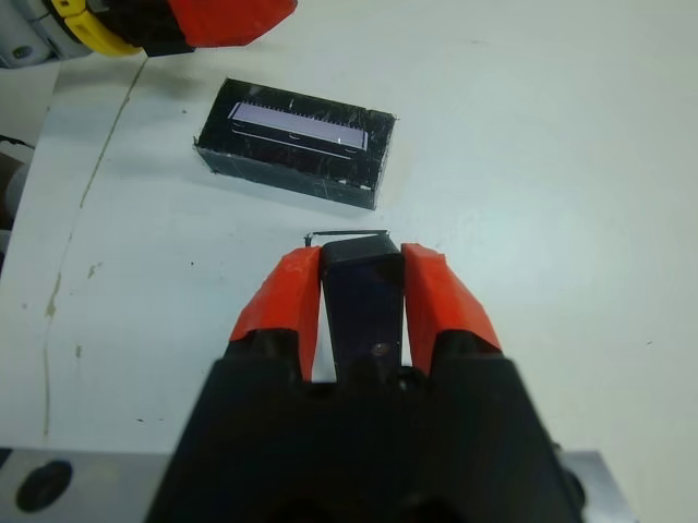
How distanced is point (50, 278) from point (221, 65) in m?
0.181

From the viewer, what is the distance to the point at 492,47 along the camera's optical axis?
242 millimetres

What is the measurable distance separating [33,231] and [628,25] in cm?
45.9

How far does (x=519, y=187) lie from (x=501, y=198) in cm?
1.6

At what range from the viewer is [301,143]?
192 mm

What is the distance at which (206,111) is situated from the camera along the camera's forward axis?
22.4 centimetres

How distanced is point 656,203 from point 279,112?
258 mm

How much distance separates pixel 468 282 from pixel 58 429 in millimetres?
254

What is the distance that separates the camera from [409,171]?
22.0cm

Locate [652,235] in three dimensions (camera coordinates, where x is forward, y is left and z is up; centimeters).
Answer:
(21.6, -19.7, 3.1)

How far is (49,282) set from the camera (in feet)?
0.639

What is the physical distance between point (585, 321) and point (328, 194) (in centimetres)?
18.0

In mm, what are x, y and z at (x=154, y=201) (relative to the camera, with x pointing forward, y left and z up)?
(209, 132, 52)

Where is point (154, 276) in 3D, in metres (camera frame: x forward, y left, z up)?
(0.199, 0.126, 0.004)

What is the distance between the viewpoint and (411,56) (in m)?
0.238

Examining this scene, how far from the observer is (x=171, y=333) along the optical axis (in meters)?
0.193

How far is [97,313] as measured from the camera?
0.193m

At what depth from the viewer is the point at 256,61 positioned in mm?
234
